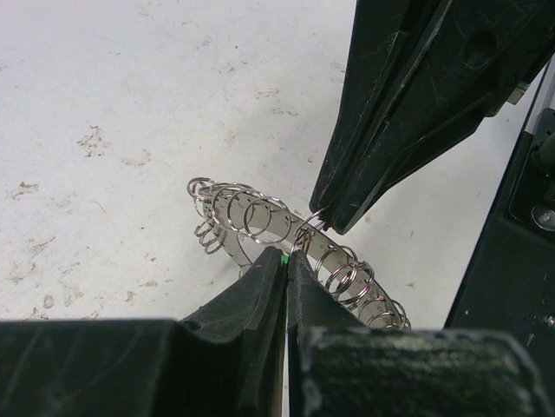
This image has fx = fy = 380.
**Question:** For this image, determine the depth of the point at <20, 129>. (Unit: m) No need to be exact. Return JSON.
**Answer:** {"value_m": 0.36}

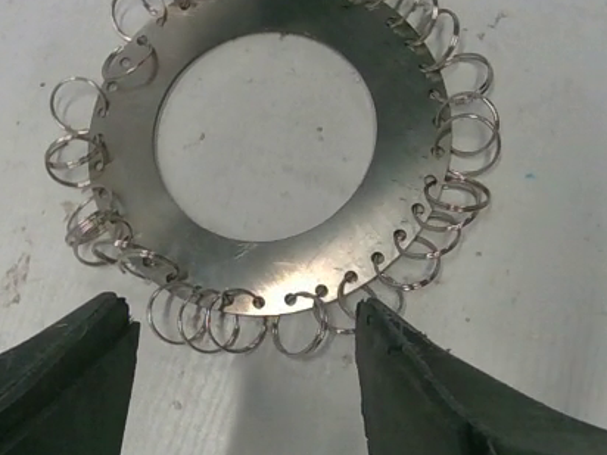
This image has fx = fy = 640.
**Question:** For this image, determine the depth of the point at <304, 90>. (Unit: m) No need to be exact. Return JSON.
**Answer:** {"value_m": 0.25}

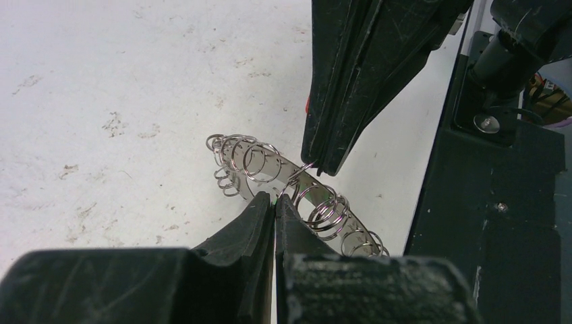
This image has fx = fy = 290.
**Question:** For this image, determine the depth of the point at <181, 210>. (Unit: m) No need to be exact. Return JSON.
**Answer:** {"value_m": 0.29}

